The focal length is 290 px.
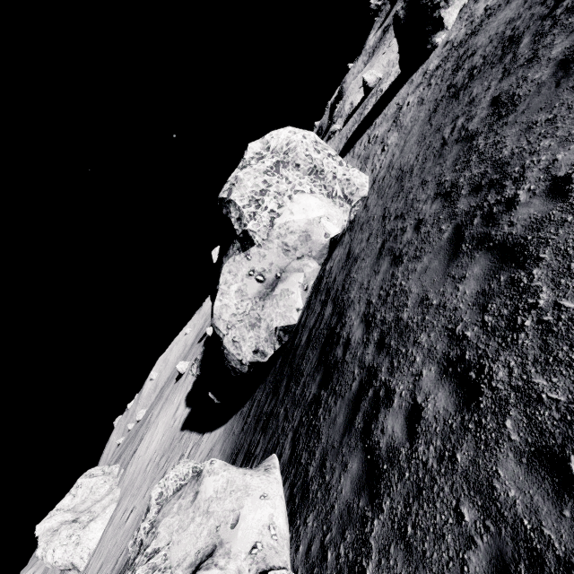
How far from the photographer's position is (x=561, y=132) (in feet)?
16.1

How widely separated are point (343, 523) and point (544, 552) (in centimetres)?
310

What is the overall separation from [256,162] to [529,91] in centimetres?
1147

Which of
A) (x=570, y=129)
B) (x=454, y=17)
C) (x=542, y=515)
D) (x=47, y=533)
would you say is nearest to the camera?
(x=542, y=515)

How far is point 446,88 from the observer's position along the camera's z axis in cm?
1410

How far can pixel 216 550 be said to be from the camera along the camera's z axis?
5039 millimetres

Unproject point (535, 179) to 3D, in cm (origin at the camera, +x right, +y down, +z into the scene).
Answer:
(422, -182, 487)

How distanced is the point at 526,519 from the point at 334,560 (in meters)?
3.16

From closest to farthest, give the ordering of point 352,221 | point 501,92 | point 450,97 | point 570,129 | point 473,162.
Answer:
point 570,129
point 473,162
point 501,92
point 450,97
point 352,221

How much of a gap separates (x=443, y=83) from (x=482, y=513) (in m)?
18.7

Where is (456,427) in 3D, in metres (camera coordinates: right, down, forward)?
(2.19, 1.81, 3.70)

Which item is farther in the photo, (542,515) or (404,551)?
(404,551)

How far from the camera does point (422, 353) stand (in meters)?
5.11

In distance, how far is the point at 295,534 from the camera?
5719mm

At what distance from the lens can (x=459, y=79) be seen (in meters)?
12.9

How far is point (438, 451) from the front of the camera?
12.3 ft

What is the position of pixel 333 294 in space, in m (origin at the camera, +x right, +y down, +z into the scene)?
(2.11, 0.35, 13.13)

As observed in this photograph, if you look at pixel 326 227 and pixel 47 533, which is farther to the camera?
pixel 47 533

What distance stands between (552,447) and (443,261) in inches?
163

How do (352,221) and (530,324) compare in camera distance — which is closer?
(530,324)

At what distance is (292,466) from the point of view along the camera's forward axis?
7.59 meters

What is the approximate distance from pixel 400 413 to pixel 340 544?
7.24 ft

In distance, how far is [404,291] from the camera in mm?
7000
